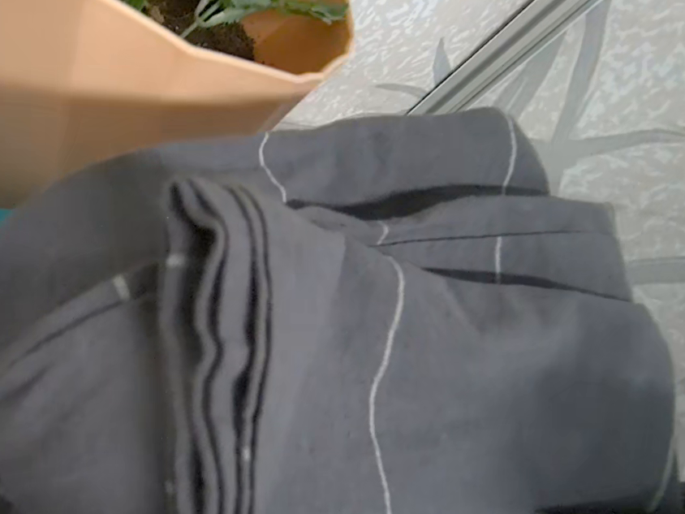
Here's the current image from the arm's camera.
far object the point at (592, 187) vs the point at (227, 19)	The point at (592, 187)
measured depth of the point at (453, 308)	16 centimeters
the point at (635, 504) vs the point at (609, 105) nearer	The point at (635, 504)
the point at (187, 119) depth estimate	18 centimeters
camera-to-point at (606, 435) distance	19 centimeters
